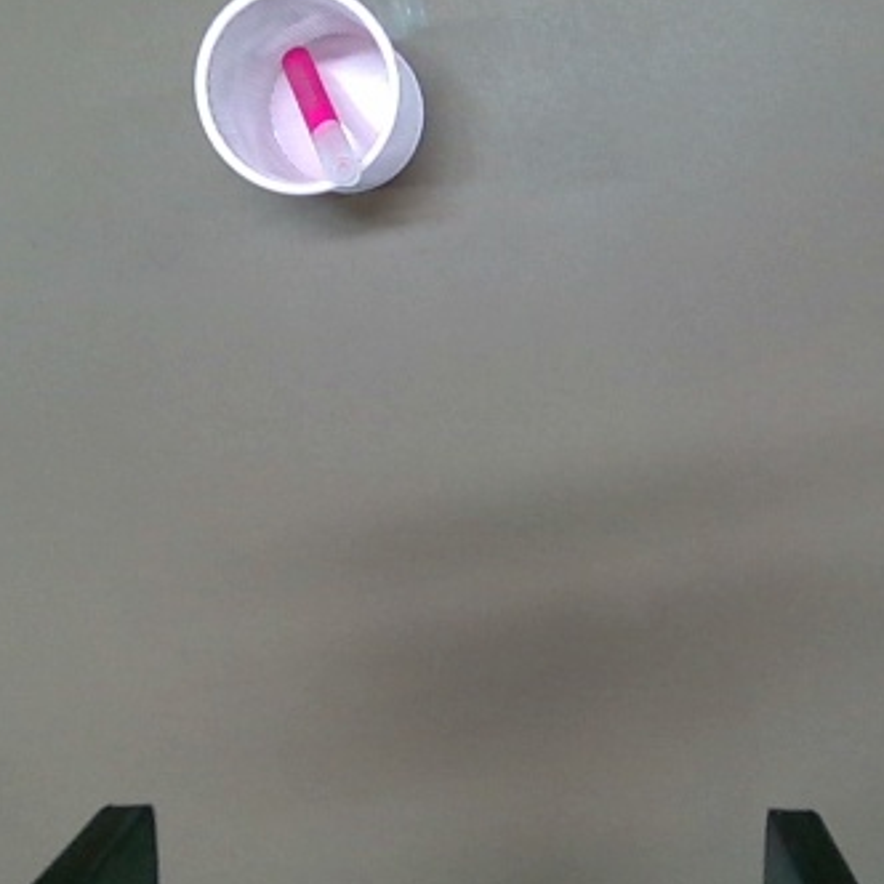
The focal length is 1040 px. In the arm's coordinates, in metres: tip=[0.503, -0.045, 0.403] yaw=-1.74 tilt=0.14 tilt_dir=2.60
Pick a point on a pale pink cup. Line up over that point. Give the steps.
Pale pink cup: at (240, 102)
Where the gripper would land: (548, 397)
Offset right in the picture ≈ -0.143 m
Offset up in the picture ≈ 0.152 m
Picture right, in the arm's axes = (cos(yaw), sin(yaw)) = (cos(-1.74), sin(-1.74)) = (-0.168, -0.986)
Picture up, in the arm's axes = (-sin(yaw), cos(yaw)) = (0.986, -0.168)
Move = offset right × picture right + offset up × picture up = -0.143 × (-0.168, -0.986) + 0.152 × (0.986, -0.168) = (0.174, 0.115) m
New position = tip + move = (0.503, -0.045) + (0.174, 0.115) = (0.677, 0.070) m
Length of the move = √(0.174² + 0.115²) = 0.209 m
Lined up before moving (within 0.02 m)? 0.209 ≥ 0.02, so no
